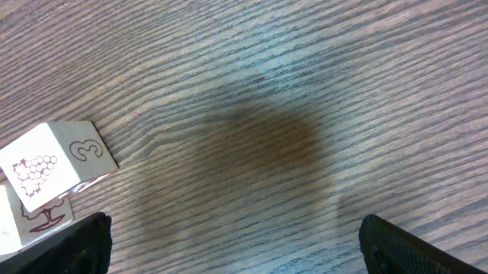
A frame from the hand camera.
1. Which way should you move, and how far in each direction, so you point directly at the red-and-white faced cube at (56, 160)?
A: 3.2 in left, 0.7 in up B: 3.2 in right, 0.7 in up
A
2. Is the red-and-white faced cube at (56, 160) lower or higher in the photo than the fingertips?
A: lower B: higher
B
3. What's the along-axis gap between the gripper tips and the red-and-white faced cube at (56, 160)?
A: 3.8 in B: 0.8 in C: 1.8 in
B
